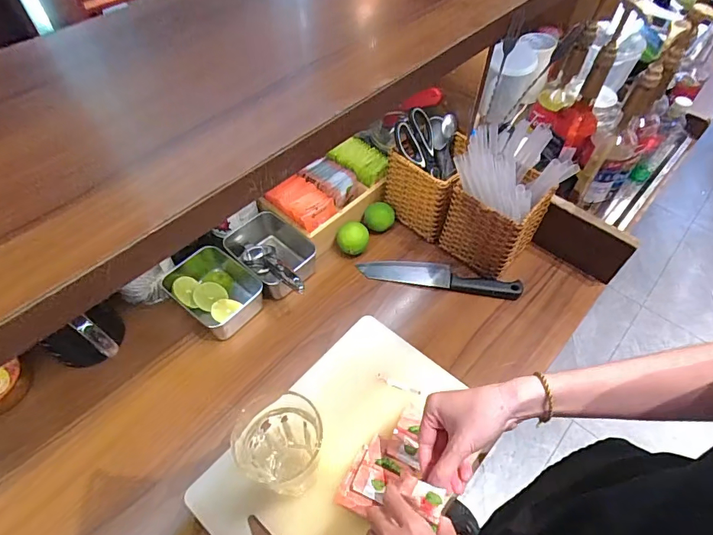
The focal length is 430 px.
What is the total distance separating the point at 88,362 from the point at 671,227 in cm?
204.2

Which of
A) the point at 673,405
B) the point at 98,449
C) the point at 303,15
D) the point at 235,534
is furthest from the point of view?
the point at 303,15

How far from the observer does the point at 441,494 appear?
1.304 ft

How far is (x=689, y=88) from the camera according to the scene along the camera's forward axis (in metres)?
0.87

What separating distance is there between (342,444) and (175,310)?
34.7 centimetres

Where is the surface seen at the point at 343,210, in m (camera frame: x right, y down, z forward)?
(-0.021, -0.095, 0.731)

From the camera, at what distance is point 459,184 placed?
0.65m

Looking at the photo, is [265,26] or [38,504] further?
[265,26]

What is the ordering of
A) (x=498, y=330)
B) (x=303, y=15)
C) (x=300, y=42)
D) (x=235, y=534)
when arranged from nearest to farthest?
(x=235, y=534) → (x=498, y=330) → (x=303, y=15) → (x=300, y=42)

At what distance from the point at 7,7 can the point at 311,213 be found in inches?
71.62

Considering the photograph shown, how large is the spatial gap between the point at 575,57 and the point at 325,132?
59.5 centimetres

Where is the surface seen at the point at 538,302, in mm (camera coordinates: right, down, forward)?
(294, 58, 687)

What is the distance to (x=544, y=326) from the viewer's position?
66.9cm

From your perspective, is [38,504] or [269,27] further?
[269,27]

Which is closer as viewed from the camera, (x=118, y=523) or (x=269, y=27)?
(x=118, y=523)

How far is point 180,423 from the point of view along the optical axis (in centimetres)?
57.9

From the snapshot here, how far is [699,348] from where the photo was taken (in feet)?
1.22

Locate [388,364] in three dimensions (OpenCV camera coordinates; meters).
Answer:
(0.047, 0.140, 0.615)

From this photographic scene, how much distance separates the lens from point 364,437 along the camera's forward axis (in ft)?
1.84

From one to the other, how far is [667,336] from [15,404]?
1839mm

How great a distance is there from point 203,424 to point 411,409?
0.28 metres

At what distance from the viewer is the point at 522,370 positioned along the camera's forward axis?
0.62 meters

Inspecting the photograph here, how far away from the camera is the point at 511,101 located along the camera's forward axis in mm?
1025
